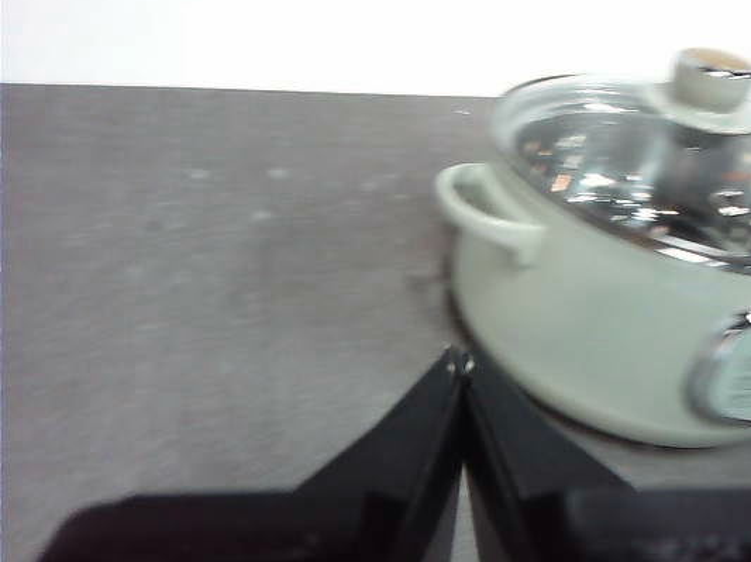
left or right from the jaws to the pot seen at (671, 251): Right.
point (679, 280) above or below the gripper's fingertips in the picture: Above.
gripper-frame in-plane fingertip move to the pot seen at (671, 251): 94 mm right / 34 mm down.
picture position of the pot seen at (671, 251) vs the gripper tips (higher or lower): Higher.
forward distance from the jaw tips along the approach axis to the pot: 151 mm.
